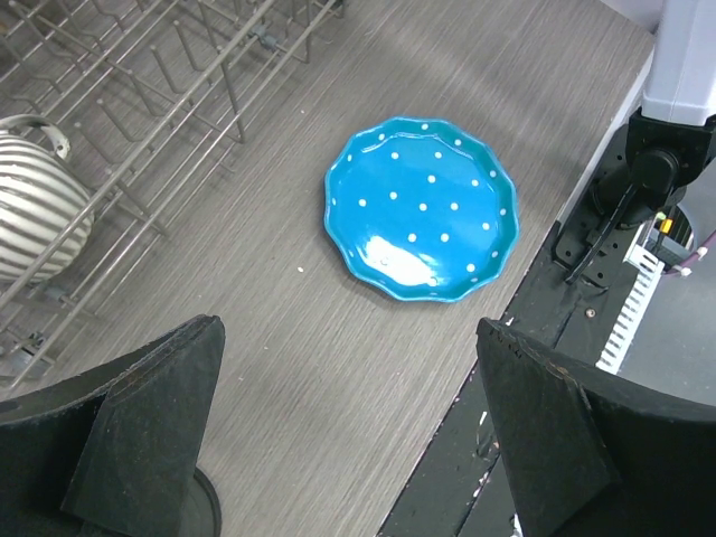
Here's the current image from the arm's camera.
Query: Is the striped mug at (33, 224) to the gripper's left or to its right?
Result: left
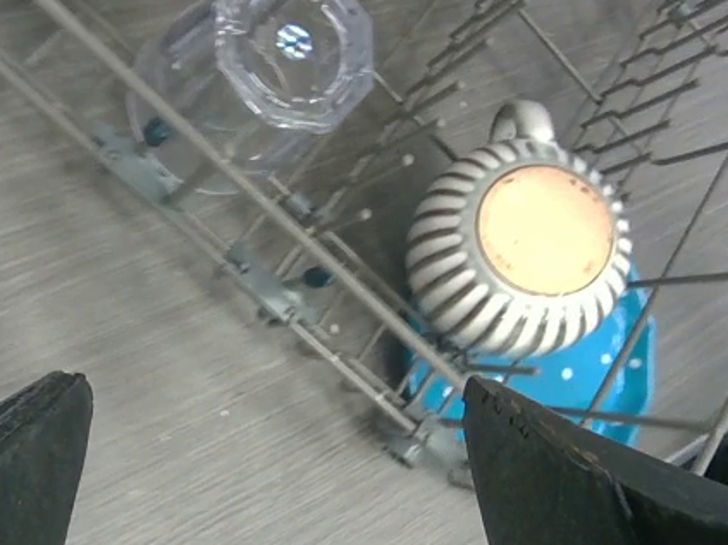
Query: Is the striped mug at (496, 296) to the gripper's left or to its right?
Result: right
